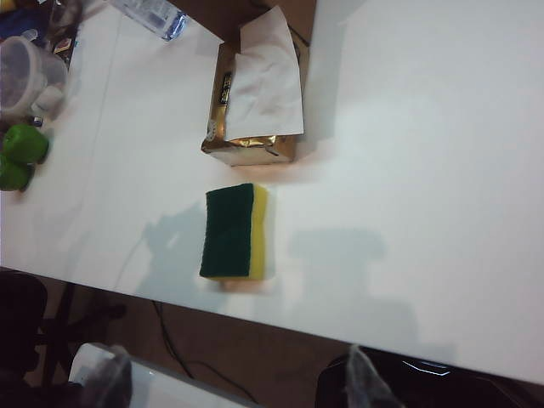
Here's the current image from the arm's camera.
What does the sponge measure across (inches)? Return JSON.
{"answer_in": 2.9}
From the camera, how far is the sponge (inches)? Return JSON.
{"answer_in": 16.6}
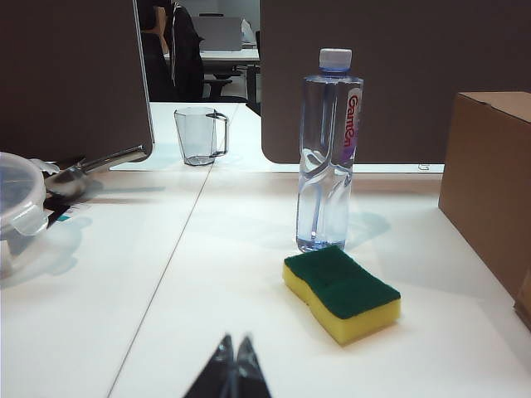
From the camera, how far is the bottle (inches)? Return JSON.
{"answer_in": 15.9}
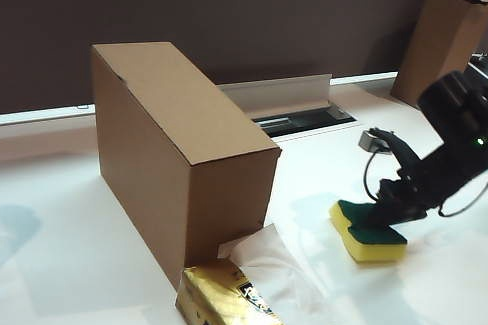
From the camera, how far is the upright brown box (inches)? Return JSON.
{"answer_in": 14.9}
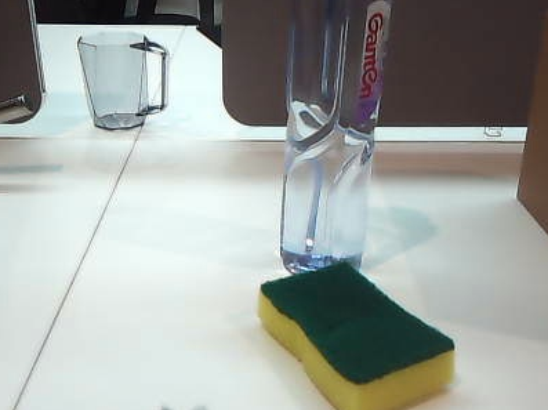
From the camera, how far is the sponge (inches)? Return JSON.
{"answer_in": 13.8}
